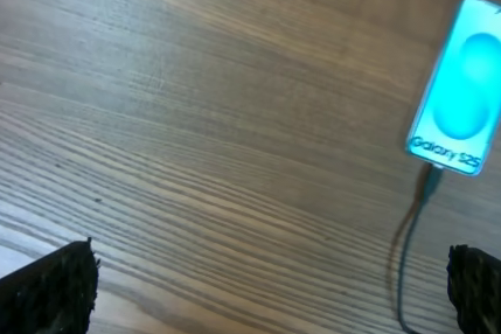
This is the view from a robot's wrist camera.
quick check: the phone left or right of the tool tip Right
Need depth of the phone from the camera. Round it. Roughly 33 cm
